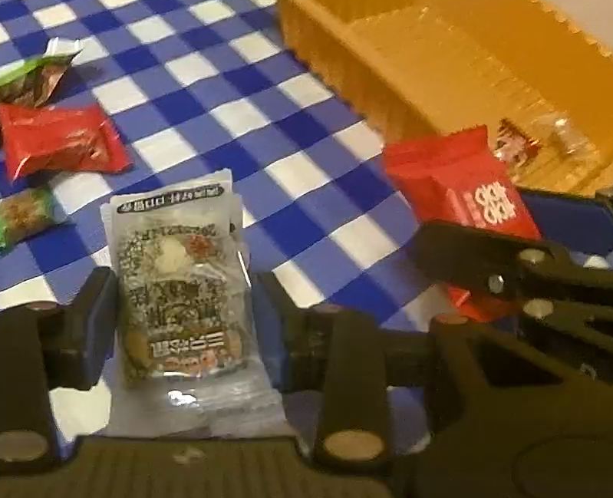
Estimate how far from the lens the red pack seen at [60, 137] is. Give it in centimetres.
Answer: 27.3
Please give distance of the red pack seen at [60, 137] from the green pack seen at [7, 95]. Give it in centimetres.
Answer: 5.0
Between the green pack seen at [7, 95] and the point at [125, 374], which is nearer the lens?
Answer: point at [125, 374]
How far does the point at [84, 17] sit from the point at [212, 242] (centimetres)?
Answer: 30.4
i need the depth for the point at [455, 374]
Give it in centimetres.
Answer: 8.3
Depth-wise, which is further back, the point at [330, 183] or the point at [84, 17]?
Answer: point at [84, 17]
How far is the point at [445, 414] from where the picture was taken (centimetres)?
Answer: 8.4
